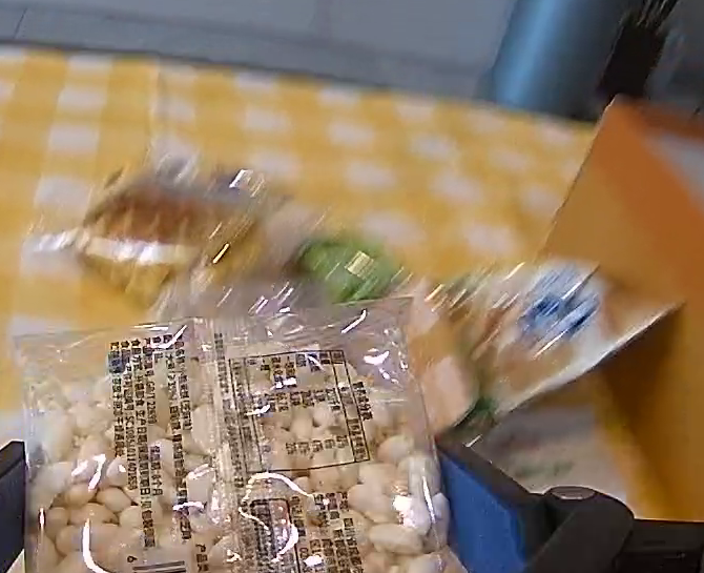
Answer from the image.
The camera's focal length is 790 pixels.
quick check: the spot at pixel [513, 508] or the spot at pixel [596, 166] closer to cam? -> The nearer one is the spot at pixel [513, 508].
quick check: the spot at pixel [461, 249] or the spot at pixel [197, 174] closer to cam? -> The nearer one is the spot at pixel [197, 174].
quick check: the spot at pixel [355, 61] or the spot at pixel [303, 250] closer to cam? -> The nearer one is the spot at pixel [303, 250].
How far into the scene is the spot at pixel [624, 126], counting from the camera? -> 15.6 inches.
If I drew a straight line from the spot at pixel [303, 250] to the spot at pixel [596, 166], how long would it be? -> Straight line: 6.9 inches.
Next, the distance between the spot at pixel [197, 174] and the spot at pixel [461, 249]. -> Estimated: 6.6 inches.
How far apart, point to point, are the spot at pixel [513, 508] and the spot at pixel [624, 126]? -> Somewhere around 13.0 inches.
